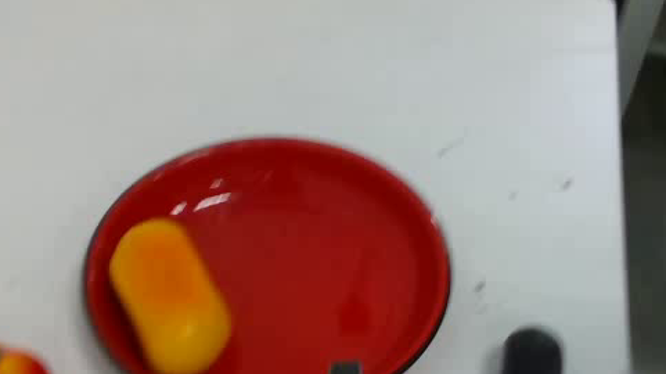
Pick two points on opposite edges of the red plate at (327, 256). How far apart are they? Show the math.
Physical span ~ 23.3 cm
Edges: (86, 300), (446, 255)
Apparent span = sqrt((446 - 86)**2 + (300 - 255)**2) = 363 px
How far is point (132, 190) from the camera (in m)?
0.584
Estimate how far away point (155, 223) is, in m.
0.557
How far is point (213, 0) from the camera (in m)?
0.774
